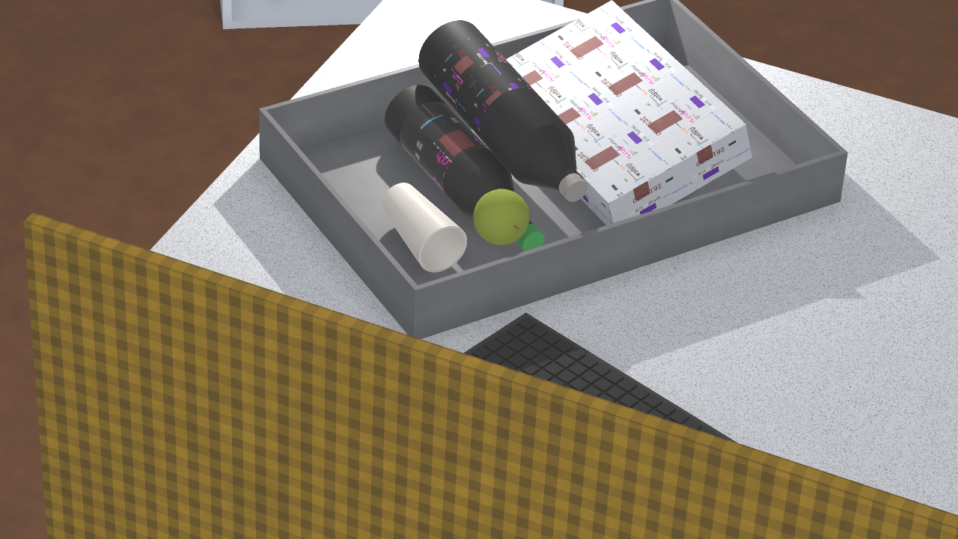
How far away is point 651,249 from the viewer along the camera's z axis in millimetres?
3298

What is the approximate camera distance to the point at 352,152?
3461 millimetres

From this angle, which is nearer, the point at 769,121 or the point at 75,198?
the point at 769,121

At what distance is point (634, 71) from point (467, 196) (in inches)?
11.61

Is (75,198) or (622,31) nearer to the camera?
(622,31)

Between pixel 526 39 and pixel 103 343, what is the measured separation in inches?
30.87

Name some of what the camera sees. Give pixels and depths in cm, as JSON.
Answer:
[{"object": "box", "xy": [632, 114], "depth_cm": 340.3}, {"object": "bottle", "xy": [501, 108], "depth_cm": 332.0}]

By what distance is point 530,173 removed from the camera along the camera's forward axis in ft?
10.79

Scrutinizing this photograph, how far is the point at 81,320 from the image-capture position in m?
3.05

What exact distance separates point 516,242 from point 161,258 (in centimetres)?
49.5

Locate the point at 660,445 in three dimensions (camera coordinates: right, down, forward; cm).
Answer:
(18.2, 17.7, 278.4)

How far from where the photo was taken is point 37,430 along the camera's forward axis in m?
4.27

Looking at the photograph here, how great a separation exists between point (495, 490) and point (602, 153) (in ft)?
1.96

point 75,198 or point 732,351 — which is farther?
point 75,198

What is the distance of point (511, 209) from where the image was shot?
3.22 m

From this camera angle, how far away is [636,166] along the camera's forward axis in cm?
333.9

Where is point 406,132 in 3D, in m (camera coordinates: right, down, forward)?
(-0.090, -0.168, 3.413)

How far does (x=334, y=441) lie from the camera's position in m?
2.98
